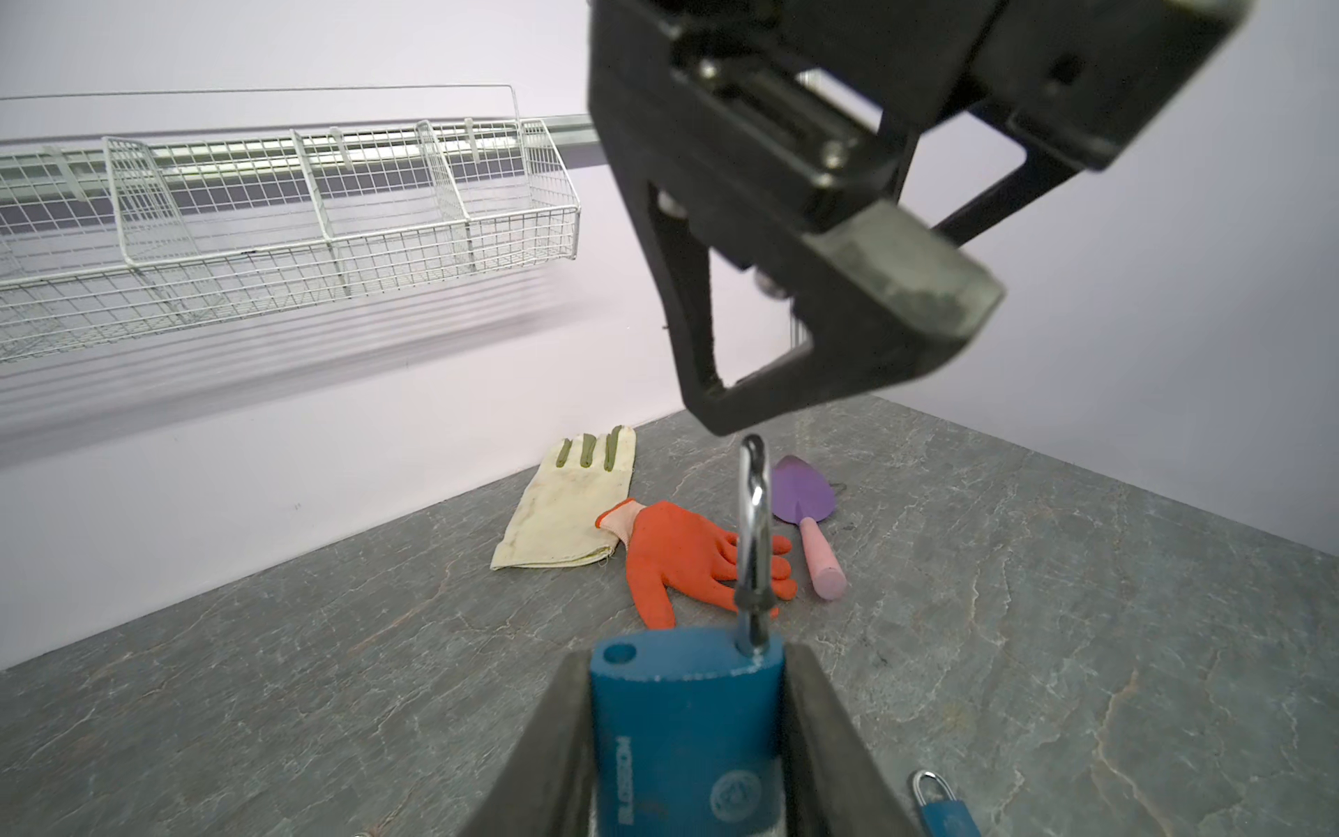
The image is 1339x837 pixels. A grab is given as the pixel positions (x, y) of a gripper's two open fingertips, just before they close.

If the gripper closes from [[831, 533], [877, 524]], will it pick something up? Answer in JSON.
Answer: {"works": false, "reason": "misses"}

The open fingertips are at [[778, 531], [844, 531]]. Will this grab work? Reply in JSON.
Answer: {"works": false, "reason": "off_balance"}

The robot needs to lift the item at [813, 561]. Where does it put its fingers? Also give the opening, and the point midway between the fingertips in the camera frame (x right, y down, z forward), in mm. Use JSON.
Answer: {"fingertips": [[777, 557], [869, 590]], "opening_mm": 81, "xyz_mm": [123, 130, 406]}

